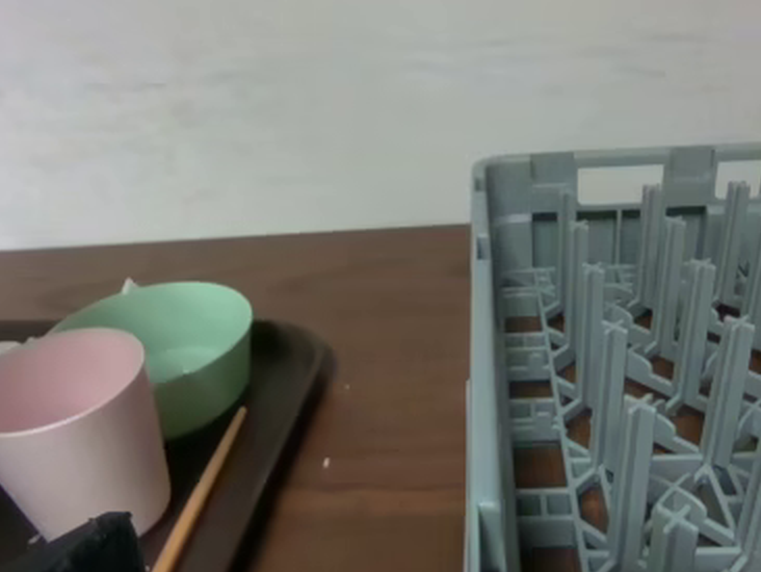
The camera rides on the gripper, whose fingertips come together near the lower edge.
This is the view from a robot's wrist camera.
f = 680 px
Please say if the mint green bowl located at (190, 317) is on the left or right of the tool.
Left.
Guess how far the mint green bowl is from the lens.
About 17.1 inches.
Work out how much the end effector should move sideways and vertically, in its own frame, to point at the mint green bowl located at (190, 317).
6.9 inches left, 4.2 inches down.
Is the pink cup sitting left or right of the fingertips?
Left.
